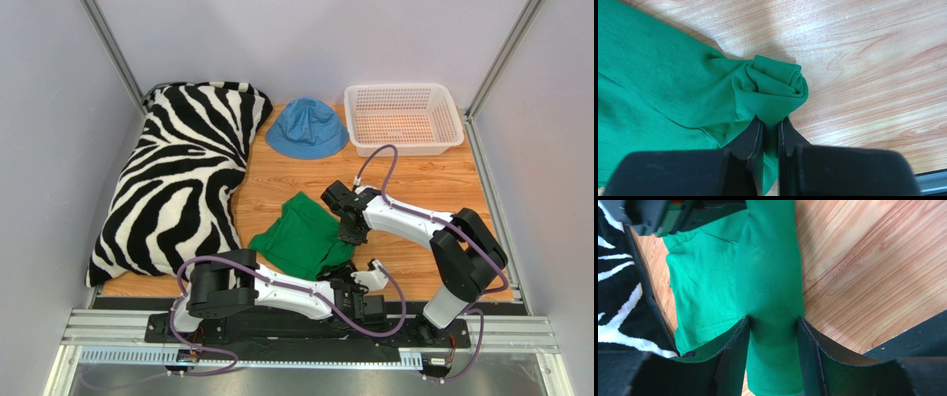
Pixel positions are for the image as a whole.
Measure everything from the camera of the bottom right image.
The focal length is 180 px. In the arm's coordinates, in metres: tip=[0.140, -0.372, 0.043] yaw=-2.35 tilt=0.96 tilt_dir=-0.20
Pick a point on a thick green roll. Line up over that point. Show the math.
Thick green roll: at (774, 355)
Spot straight below the gripper: (774, 322)
Offset right in the image ≈ 0.003 m
Offset up in the image ≈ -0.026 m
Image right, in the arm's axes = (cos(yaw), sin(yaw)) = (cos(-2.35), sin(-2.35)) = (-0.703, -0.711)
Image up, in the arm's axes = (-sin(yaw), cos(yaw)) = (0.711, -0.703)
Move = offset right × image right + offset up × image up = 0.003 × (-0.703, -0.711) + (-0.026) × (0.711, -0.703) = (-0.021, 0.016) m
New position = tip + move = (0.140, -0.372) + (-0.021, 0.016) = (0.119, -0.356) m
Length of the move = √((-0.021)² + 0.016²) = 0.026 m
Lined up already (within 0.02 m)? 0.026 ≥ 0.02, so no
